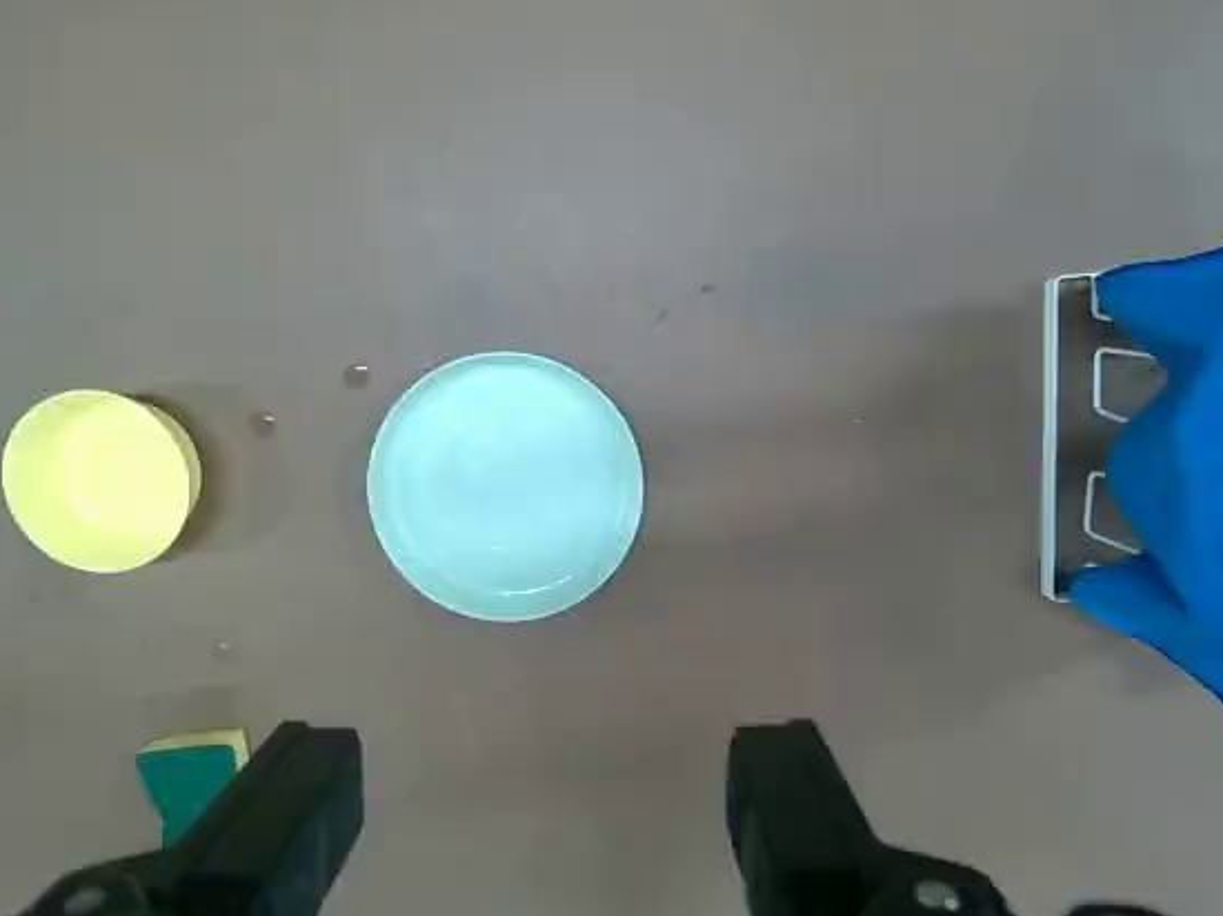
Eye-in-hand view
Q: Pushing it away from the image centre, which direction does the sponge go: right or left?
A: Left
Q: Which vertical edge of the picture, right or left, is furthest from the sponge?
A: Right
